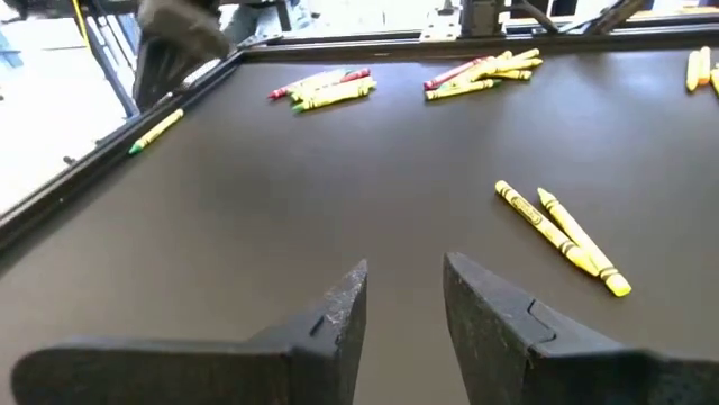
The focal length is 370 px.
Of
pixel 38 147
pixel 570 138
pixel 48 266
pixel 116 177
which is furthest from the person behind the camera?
pixel 38 147

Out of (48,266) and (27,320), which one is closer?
(27,320)

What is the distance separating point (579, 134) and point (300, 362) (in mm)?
346

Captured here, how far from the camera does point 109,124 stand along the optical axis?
8.120ft

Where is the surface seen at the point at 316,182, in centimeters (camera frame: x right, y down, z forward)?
(-3.8, -1.9, 30.1)

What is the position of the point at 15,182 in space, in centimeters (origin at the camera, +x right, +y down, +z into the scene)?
(-196.9, -13.1, 204.0)

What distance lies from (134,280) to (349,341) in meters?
0.220

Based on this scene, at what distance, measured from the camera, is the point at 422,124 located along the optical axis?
35.9cm

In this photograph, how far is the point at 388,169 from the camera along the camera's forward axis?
305 millimetres

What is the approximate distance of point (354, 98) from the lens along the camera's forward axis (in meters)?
0.424

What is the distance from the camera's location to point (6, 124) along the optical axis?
2.601 meters

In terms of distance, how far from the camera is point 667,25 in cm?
46.1

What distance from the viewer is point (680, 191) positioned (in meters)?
0.246

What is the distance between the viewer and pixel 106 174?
1.132ft

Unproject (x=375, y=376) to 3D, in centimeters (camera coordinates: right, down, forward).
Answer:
(0.6, 8.1, 17.3)

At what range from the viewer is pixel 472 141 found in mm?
325

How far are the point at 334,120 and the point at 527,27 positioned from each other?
0.321 m

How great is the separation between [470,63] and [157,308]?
1.354 ft

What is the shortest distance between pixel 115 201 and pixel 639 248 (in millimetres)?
391

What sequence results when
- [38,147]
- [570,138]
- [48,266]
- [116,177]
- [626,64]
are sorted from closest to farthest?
[48,266] → [570,138] → [116,177] → [626,64] → [38,147]

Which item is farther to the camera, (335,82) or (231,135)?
(335,82)

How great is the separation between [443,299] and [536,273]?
0.057m
